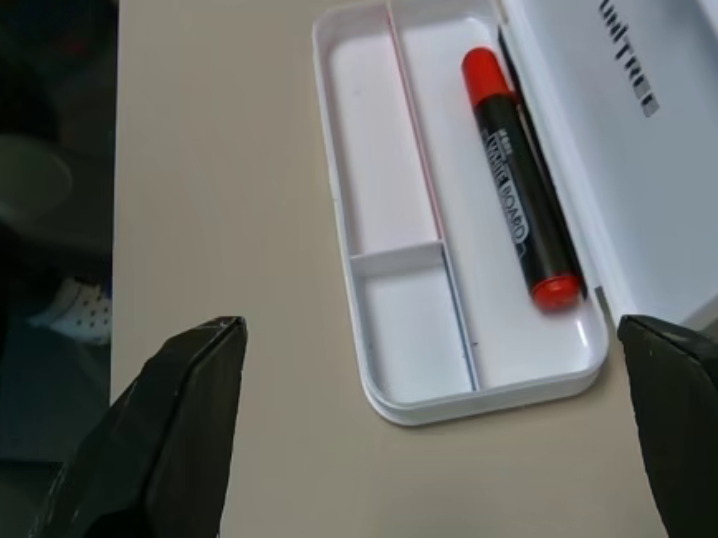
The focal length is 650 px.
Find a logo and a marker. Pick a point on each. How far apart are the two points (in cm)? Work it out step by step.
Logo: at (617, 28), depth ≈ 21.5 cm
Marker: at (545, 254), depth ≈ 22.9 cm
Offset in the image plane ≈ 7.7 cm
Depth offset = 22.9 - 21.5 = 1.4 cm
Distance = √(offset in the image plane² + depth offset²) = √(7.7² + 1.4²) = 7.8 cm
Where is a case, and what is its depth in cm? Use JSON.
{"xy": [680, 154], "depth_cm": 19.0}
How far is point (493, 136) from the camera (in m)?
0.257
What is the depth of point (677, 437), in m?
0.100
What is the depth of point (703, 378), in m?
0.093
